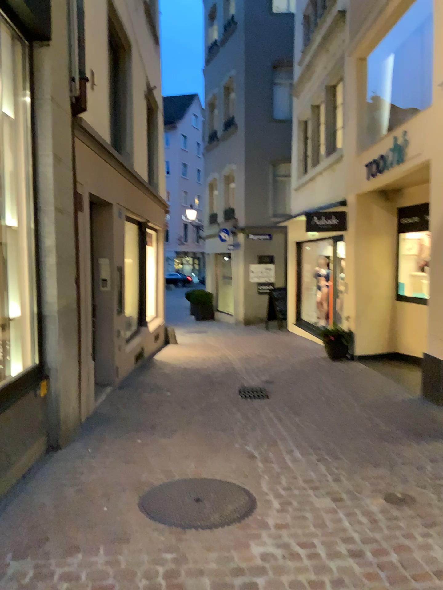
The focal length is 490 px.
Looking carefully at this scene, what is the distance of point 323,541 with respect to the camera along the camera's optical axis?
2.57 m

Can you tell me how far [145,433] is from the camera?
4.55m

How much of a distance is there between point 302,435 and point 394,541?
1888 mm

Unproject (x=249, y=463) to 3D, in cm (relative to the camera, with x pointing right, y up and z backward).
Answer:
(22, -135, -378)

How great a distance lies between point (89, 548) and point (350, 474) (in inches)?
75.2

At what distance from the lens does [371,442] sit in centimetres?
425

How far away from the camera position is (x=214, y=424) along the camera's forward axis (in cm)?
482

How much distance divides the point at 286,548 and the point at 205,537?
1.42 ft

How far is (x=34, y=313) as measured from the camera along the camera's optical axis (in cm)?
389

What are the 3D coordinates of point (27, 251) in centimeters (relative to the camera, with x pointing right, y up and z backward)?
(-151, 29, -384)

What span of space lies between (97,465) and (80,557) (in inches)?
51.7

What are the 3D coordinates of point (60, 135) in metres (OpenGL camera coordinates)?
(-1.26, 1.20, -3.85)

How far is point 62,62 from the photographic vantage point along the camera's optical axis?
148 inches

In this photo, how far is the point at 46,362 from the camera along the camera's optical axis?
383 cm

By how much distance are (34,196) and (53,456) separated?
6.75ft

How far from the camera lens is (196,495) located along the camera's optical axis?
3090 millimetres

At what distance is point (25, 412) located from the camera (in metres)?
3.42
